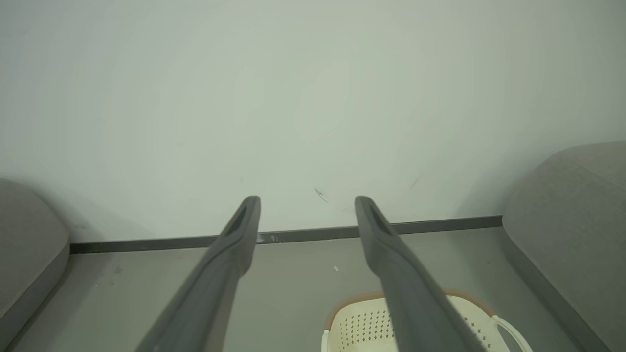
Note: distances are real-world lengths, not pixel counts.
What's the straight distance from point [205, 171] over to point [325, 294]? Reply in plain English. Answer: Somewhere around 0.441 metres.
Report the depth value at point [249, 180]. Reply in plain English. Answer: Depth: 0.623 metres.
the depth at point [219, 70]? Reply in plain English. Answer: Estimated at 0.464 metres.
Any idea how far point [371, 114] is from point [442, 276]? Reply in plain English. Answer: About 0.478 metres, straight-line.
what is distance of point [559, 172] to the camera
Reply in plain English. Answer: Point [559, 172] sits about 0.461 metres away.
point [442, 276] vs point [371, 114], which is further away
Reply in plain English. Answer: Point [442, 276] is further.
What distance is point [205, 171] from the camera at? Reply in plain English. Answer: 0.601 metres from the camera.
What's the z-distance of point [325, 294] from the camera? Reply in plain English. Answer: 0.609 metres, roughly.
